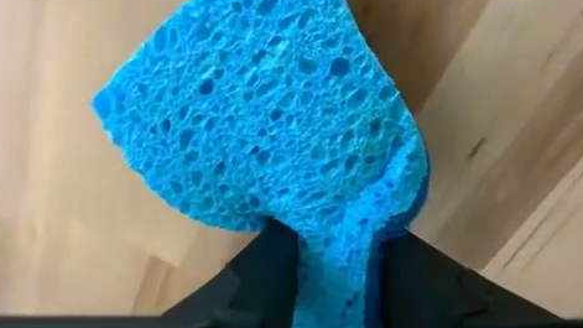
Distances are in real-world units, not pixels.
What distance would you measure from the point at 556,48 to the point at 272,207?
0.08 metres

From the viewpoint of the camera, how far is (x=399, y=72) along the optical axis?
0.10 metres

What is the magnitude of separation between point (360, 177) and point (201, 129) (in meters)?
0.04

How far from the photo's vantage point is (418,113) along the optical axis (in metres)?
0.10

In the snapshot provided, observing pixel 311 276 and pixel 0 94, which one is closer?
pixel 311 276

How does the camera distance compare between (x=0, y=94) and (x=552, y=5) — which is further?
(x=0, y=94)

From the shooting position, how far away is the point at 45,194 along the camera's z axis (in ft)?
0.46

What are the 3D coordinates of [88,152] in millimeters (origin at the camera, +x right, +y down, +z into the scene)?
(-65, -4, 129)

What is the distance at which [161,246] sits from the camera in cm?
14.0

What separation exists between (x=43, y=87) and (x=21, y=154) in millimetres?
28

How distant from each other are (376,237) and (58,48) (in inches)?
4.05

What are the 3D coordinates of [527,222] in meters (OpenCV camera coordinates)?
(0.067, 0.017, 0.111)

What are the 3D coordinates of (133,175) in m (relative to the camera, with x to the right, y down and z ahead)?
(-0.051, 0.004, 0.130)

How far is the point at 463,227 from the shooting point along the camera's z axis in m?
0.12

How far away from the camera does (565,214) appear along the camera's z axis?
108mm

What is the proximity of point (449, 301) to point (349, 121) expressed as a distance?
4.0 centimetres

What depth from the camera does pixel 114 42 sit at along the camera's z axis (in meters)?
0.11

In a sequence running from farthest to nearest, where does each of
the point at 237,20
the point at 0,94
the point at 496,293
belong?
the point at 0,94 → the point at 237,20 → the point at 496,293

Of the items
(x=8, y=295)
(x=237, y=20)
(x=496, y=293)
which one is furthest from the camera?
(x=8, y=295)

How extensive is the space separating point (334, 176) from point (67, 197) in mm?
101

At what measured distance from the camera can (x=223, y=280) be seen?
6.9cm

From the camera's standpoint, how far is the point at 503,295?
6.4cm
